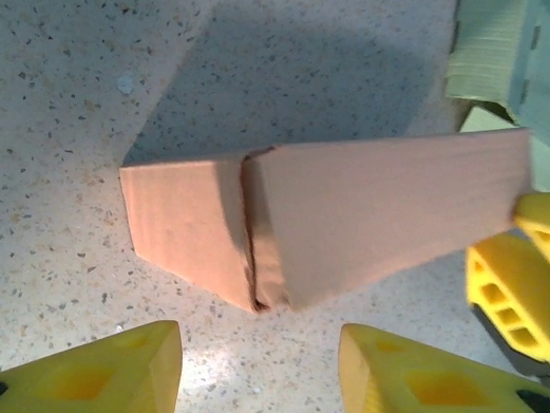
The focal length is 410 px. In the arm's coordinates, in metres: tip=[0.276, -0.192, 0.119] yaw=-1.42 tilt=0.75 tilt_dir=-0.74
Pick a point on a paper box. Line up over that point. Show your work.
Paper box: at (295, 226)
Where the gripper would land: (117, 265)
Gap right in the image ≈ 0.012 m
Gap up in the image ≈ 0.026 m
Image right, in the arm's axes = (cos(yaw), sin(yaw)) = (cos(-1.42), sin(-1.42)) = (0.150, -0.989)
Image up, in the arm's axes = (-sin(yaw), cos(yaw)) = (0.989, 0.150)
Move = gap right × image right + gap up × image up = 0.012 × (0.150, -0.989) + 0.026 × (0.989, 0.150) = (0.028, -0.008) m
New position = tip + move = (0.276, -0.192) + (0.028, -0.008) = (0.304, -0.200) m
Distance to move = √(0.028² + (-0.008)²) = 0.029 m
Lined up already (within 0.02 m)? 0.029 ≥ 0.02, so no
